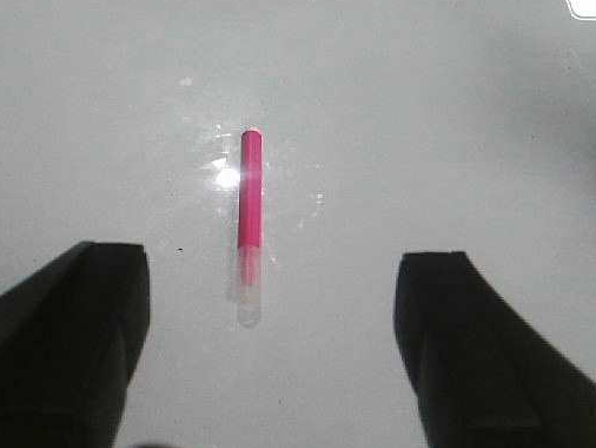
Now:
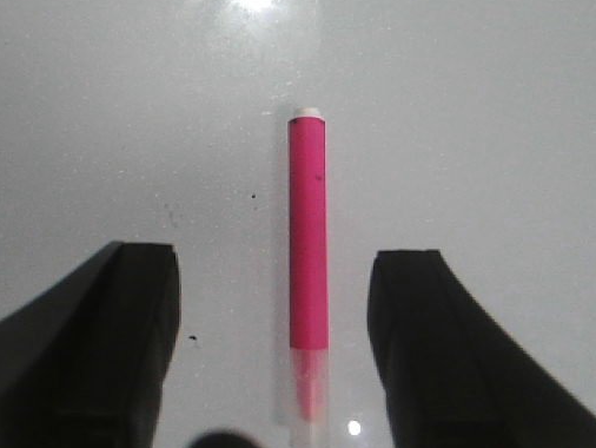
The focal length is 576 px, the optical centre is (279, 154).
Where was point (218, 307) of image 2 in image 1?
[196, 231]
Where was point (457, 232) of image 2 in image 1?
[336, 193]
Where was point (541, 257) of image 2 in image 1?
[383, 206]
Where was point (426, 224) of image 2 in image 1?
[319, 189]
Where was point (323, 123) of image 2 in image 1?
[260, 135]
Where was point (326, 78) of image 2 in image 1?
[264, 116]
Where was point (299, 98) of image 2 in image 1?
[248, 126]
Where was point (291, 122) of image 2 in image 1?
[242, 135]
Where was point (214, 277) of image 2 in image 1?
[195, 215]
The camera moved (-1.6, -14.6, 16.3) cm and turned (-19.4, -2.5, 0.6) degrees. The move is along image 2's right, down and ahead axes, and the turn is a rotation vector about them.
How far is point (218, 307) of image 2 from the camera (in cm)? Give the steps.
In image 1: (196, 231)
Lens distortion: small
Without the rotation = (196, 231) rotated by (19.4, 2.5, -0.6) degrees = (221, 35)
Parallax in y = 35 - 307 = -272 px
Pixels from centre = 35 - 154 = -119 px
Depth = (focal length * move down - pixels from centre * move ahead) / parallax = (576 * (-14.6) - (-119) * 16.3) / (-272) = (-8409.6 - (-1939.7)) / (-272) = -6469.9 / (-272) = 23.8 cm
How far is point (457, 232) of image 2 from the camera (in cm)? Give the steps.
In image 1: (336, 193)
Lens distortion: small
Without the rotation = (336, 193) rotated by (19.4, 2.5, -0.6) degrees = (364, -7)
Parallax in y = -7 - 232 = -239 px
Pixels from centre = -7 - 154 = -161 px
Depth = (focal length * move down - pixels from centre * move ahead) / parallax = (576 * (-14.6) - (-161) * 16.3) / (-239) = (-8409.6 - (-2624.3)) / (-239) = -5785.3 / (-239) = 24.2 cm
